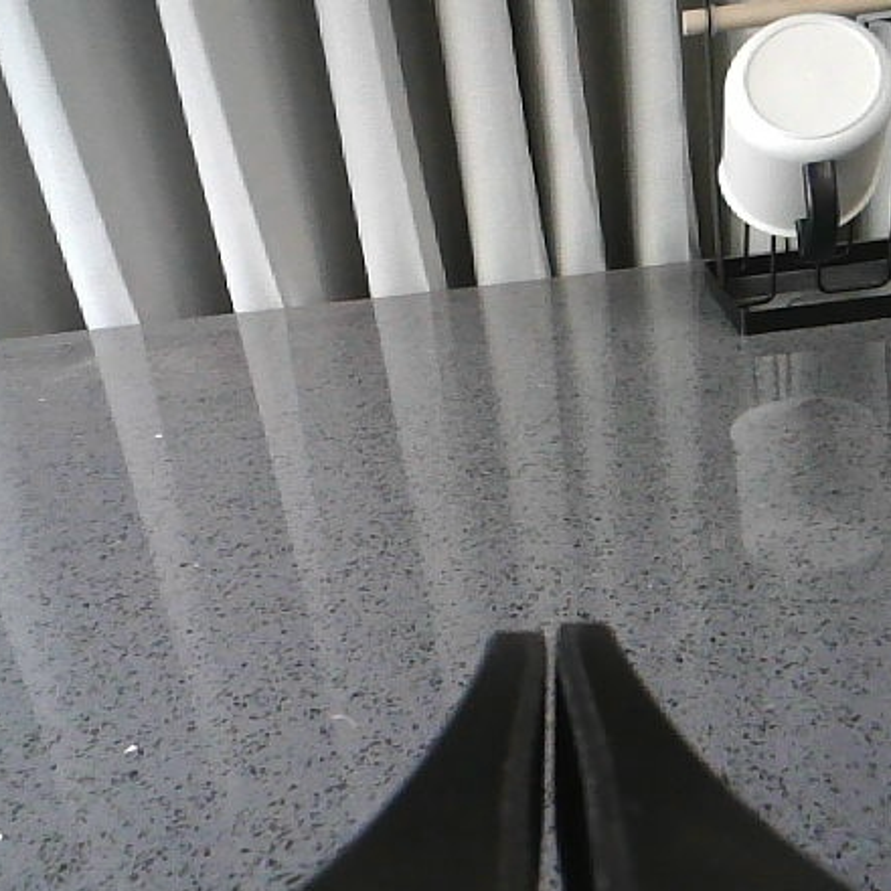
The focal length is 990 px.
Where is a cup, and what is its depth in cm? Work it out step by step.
Location: (808, 82)
Edges: (724, 129), (883, 141)
Apparent size = sqrt((883 - 724)**2 + (141 - 129)**2) = 159 px
Real size ~ 8.4 cm
Depth = focal length * real size / apparent size = 990 * 8.4 / 159 = 52.3 cm
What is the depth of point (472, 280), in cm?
79.3
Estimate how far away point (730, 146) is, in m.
0.558
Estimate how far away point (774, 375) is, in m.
0.524
